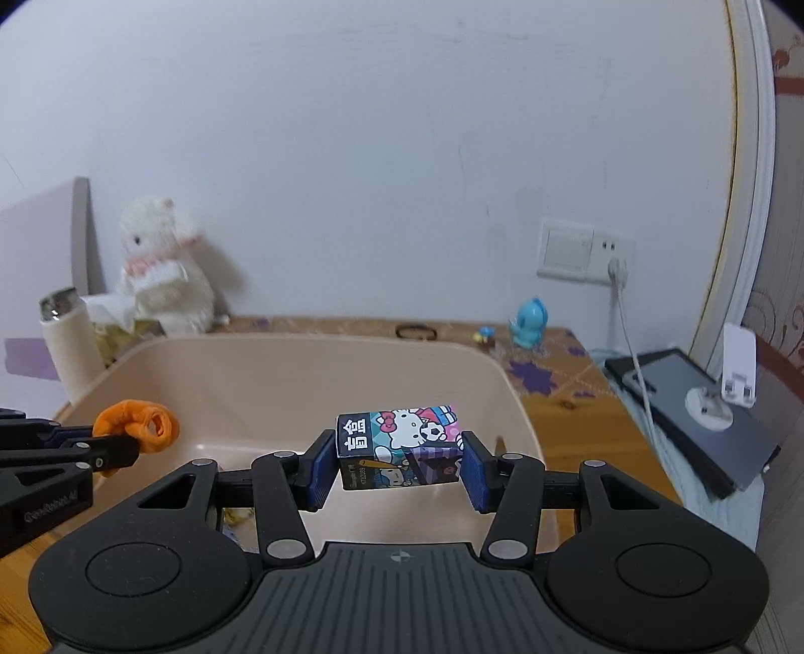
Question: If the tablet got shoved toward the blue toy, would it move to the right from the camera's view?
Answer: no

Question: If you swept your gaze across the photo from one side edge to the other, which edge, left or right, should you start from to reach the cloth seen at (137, 425) as late as possible?
Answer: right

Question: With x increasing rightward, is the step dx from the image centre to the blue toy positive?
Answer: yes

Question: If the tablet had to be moved to sit on the centre marker, should it go left or right?
Answer: left

